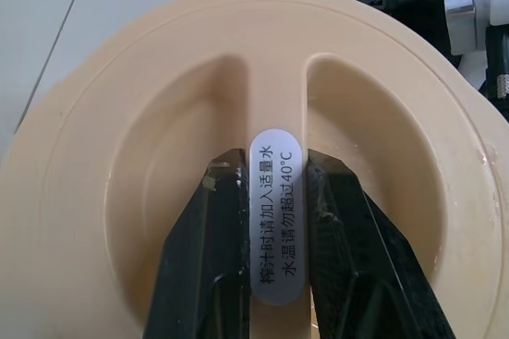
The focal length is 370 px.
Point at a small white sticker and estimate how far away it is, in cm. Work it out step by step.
Location: (277, 219)
Opposite edges: (275, 129), (278, 305)
Span in the image = √((278 − 275)² + (305 − 129)²) = 176 px
Real span ≈ 4.1 cm
Depth = focal length × real span / span in the image = 370 × 4.1 / 176 = 8.6 cm
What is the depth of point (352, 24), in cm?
11.1
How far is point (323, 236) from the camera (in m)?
0.072
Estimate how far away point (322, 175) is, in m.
0.080
